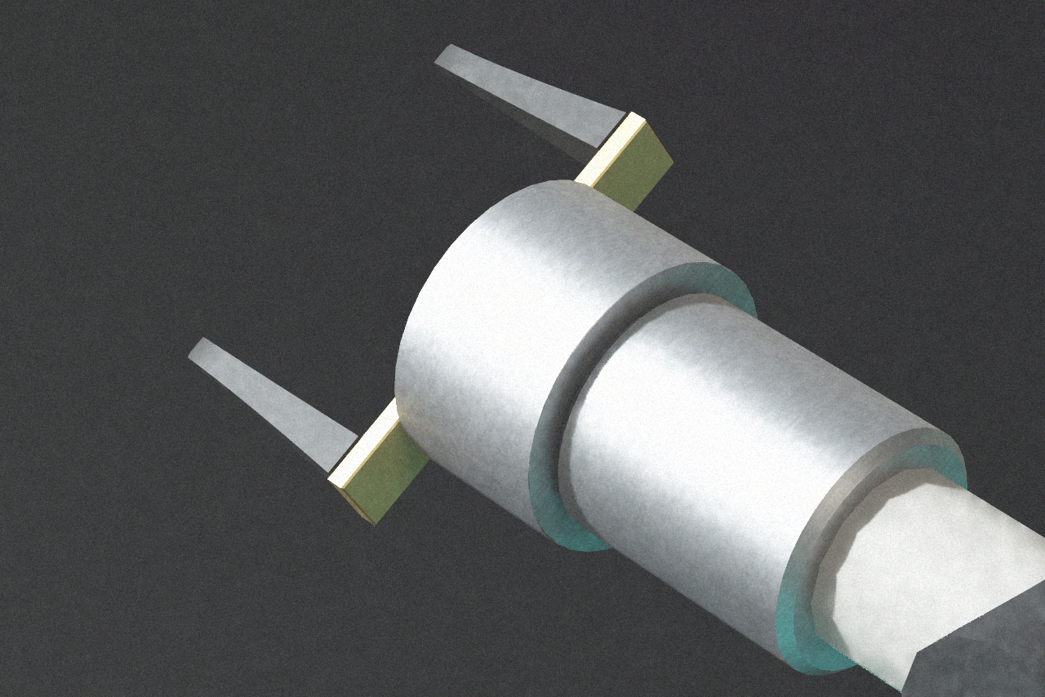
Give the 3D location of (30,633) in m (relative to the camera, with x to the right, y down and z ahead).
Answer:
(-0.274, 0.159, 2.266)

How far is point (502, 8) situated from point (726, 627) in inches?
26.40

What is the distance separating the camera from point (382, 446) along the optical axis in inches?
40.76

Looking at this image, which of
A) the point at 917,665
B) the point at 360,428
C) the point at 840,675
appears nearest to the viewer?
the point at 917,665

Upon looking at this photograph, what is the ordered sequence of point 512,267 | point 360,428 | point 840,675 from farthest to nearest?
point 360,428, point 840,675, point 512,267

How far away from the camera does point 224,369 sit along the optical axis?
3.521 feet

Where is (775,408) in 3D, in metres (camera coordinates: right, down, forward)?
(0.060, 0.014, 0.969)

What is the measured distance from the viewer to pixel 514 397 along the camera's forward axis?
39.23 inches

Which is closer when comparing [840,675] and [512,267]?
[512,267]

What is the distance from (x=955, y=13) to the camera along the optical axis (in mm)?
2831

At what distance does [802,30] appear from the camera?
2806 millimetres

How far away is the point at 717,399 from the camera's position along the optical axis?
975 millimetres

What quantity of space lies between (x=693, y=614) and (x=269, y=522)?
0.831 ft

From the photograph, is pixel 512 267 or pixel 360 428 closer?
pixel 512 267

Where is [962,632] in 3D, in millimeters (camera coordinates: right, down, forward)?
(98, 64, 912)

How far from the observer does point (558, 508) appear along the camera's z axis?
1014 mm

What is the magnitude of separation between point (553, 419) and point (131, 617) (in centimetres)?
131.1

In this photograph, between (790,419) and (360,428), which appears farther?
(360,428)

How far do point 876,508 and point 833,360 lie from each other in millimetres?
1547

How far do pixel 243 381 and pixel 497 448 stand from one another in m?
0.09

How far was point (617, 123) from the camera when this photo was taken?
41.50 inches

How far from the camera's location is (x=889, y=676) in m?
0.95

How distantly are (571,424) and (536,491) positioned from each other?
0.02 m
